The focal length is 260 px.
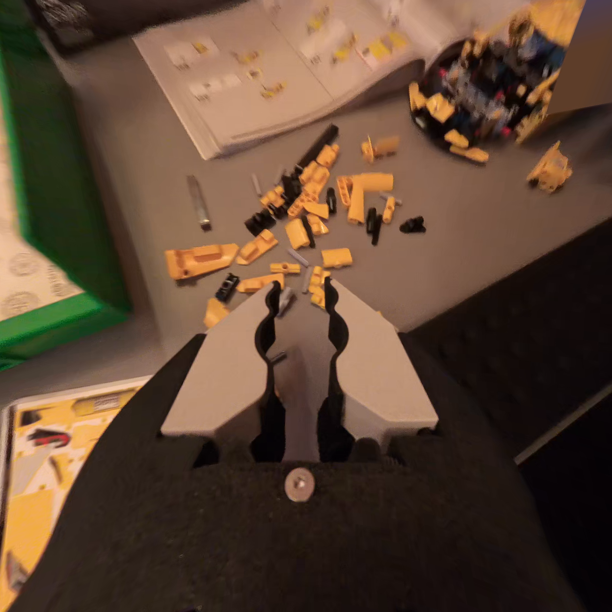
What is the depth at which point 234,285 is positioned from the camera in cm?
20.7

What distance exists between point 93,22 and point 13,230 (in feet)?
0.810

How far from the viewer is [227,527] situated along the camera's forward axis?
1.74 inches

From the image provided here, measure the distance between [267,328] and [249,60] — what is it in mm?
340

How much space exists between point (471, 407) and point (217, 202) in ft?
0.783

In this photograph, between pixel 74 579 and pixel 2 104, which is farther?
pixel 2 104

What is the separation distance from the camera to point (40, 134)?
0.146m

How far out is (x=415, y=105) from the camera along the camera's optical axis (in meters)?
0.279

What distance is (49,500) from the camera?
15.9 centimetres

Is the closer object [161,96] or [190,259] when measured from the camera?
[190,259]

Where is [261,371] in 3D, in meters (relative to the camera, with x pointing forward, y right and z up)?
(0.079, -0.014, -0.020)

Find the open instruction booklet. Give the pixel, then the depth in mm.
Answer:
[265, 76], 280 mm

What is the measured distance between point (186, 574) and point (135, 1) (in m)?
0.456

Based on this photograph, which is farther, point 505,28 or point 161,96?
point 505,28

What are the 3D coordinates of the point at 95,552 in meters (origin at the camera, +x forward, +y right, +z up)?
(0.041, -0.034, -0.040)

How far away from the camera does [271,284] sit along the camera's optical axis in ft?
0.412

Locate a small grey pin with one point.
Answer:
[286,299]

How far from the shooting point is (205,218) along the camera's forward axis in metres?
0.219

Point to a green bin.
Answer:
(62, 185)

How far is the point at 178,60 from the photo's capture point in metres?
0.277
